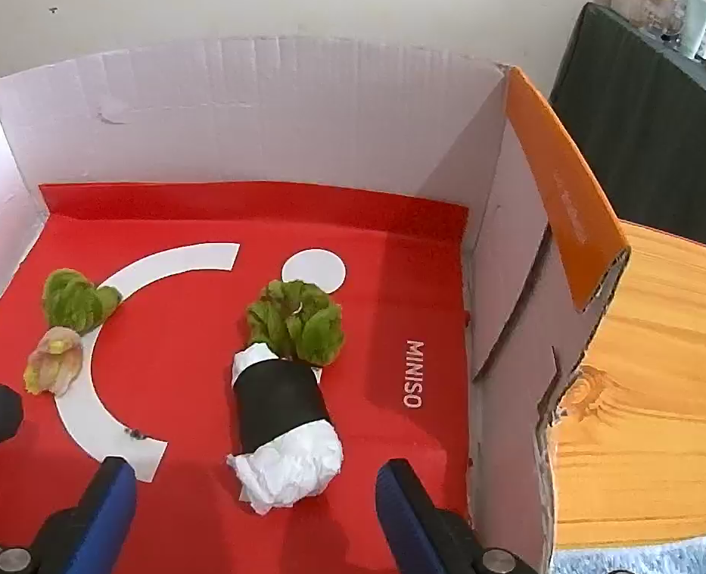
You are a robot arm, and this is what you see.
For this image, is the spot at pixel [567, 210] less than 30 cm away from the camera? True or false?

true

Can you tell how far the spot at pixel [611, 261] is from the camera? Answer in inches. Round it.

4 in

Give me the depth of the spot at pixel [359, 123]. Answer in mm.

214 mm

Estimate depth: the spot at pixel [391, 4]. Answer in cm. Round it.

94 cm

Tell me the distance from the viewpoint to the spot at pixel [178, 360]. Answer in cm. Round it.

19 cm

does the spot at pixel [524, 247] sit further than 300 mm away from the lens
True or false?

false

